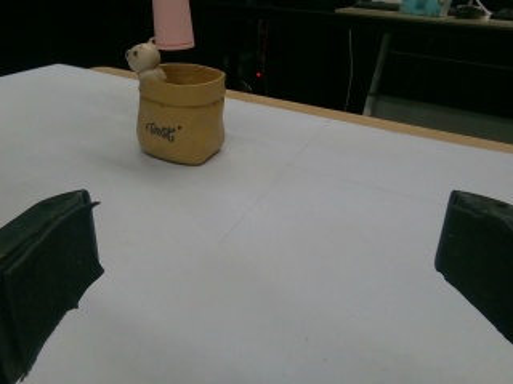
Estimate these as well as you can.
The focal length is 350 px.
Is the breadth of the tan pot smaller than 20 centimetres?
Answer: Yes.
